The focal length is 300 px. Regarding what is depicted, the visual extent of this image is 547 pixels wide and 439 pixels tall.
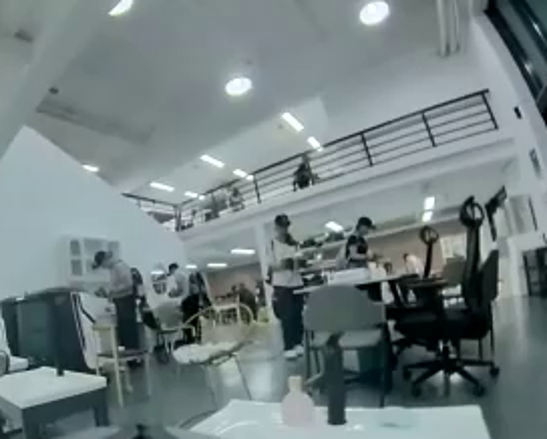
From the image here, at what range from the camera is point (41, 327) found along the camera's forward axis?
6.313ft

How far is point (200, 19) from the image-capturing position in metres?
5.081

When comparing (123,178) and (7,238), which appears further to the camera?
(123,178)

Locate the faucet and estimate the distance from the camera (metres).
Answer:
(332, 383), 0.648 metres

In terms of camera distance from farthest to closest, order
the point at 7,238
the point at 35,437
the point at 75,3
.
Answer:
the point at 7,238 → the point at 75,3 → the point at 35,437

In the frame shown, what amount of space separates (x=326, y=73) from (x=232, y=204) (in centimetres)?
369.9

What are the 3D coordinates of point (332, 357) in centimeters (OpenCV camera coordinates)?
(14.4, 29.1, 65.6)

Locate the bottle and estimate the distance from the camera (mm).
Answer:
[298,405], 650 mm

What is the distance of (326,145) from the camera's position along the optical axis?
7.014m

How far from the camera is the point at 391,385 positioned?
2.070 metres

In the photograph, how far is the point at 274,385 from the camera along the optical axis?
2441 mm

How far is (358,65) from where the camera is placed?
6.902m

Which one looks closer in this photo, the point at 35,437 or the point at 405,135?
the point at 35,437

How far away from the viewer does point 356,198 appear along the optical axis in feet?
21.115

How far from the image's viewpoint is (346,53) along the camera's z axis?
665.2cm

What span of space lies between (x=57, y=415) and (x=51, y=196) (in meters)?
3.458

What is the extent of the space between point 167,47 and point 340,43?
3.495m

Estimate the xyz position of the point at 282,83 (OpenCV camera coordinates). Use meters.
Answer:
(0.339, -3.170, 7.353)

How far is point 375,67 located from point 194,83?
12.854 ft
